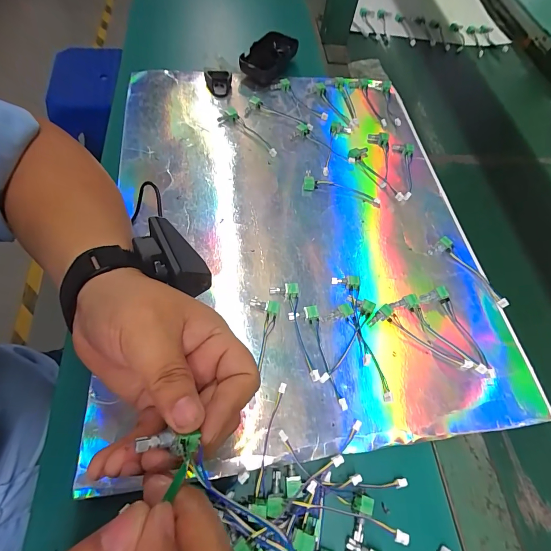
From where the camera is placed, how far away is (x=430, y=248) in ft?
1.179

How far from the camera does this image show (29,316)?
1.031 m

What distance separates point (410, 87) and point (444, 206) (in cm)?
35.2

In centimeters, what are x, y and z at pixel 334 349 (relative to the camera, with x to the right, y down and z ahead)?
(5.4, 6.8, 29.6)

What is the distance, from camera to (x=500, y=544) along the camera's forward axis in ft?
0.796

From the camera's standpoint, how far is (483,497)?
256 mm

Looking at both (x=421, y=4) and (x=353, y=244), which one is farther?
(x=421, y=4)

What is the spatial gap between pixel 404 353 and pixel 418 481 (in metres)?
0.099

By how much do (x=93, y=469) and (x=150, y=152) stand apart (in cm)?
34.1

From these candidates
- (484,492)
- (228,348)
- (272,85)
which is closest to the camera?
(228,348)

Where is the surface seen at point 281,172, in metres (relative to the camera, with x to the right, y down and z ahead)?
(0.008, -0.127, 0.401)

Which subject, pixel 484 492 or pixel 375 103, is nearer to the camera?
pixel 484 492

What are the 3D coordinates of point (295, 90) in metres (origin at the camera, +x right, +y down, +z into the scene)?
(0.029, -0.270, 0.475)

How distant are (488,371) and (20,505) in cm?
41.5

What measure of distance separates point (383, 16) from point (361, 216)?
0.485 meters

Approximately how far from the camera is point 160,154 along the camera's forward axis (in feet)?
1.281

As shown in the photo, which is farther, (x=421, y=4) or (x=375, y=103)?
(x=421, y=4)

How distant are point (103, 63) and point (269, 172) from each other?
882 mm

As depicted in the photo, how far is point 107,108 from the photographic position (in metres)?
0.930

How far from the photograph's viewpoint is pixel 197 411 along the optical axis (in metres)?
0.156

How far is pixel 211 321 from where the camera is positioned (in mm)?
194

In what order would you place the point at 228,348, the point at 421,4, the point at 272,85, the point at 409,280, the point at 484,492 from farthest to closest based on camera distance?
the point at 421,4 > the point at 272,85 > the point at 409,280 > the point at 484,492 > the point at 228,348

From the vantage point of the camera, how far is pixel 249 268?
33.3 centimetres
